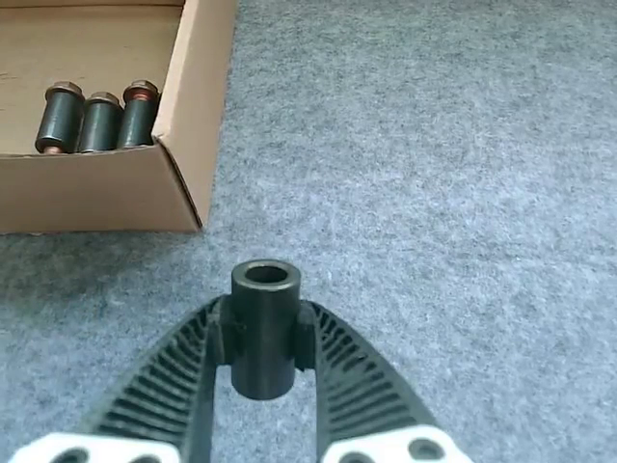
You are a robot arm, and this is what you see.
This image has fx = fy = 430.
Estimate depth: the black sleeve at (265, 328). 11.5 centimeters
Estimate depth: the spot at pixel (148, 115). 21.1 centimeters
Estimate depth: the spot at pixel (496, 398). 16.7 centimeters
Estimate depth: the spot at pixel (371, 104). 24.8 centimeters
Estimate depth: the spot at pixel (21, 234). 21.4 centimeters
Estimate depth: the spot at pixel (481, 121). 24.1 centimeters
